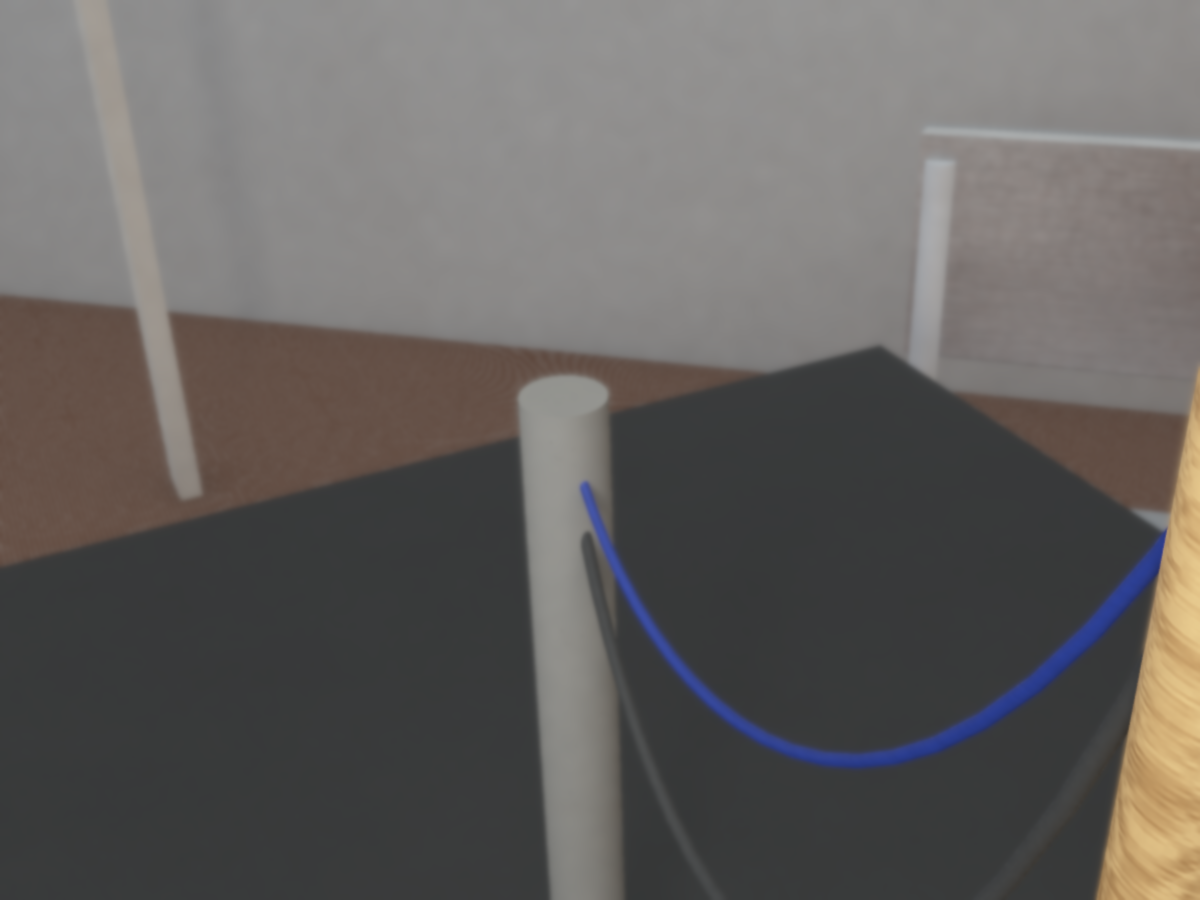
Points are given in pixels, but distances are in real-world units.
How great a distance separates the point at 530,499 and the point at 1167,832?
0.260 meters

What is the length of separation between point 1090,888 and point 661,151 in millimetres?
2142

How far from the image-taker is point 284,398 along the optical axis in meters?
2.773

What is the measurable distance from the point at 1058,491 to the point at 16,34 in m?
2.606

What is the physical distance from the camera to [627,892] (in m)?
0.643

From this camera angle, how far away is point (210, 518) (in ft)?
3.027

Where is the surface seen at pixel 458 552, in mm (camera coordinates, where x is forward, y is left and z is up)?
(880, 85, -62)

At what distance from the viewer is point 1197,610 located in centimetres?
19.1

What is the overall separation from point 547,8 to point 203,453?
0.993m

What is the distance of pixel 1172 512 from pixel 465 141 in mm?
2641

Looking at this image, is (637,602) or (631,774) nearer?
(637,602)

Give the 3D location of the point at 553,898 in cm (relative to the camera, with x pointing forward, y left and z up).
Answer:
(53.1, 1.7, -16.2)

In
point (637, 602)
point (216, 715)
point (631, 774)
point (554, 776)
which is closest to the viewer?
point (637, 602)

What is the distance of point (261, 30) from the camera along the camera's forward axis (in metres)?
2.756

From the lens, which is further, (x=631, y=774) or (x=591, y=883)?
(x=631, y=774)

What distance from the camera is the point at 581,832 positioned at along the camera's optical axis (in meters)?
0.504

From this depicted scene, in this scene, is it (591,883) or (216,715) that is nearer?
(591,883)

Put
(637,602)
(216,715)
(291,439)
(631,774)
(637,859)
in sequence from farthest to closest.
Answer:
(291,439) → (216,715) → (631,774) → (637,859) → (637,602)

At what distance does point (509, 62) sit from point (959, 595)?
2.015 metres

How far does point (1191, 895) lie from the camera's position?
209mm

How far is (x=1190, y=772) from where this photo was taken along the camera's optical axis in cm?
20.1

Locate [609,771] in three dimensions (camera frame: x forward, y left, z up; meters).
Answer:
(0.496, -0.003, -0.109)

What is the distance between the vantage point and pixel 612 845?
51.3 centimetres
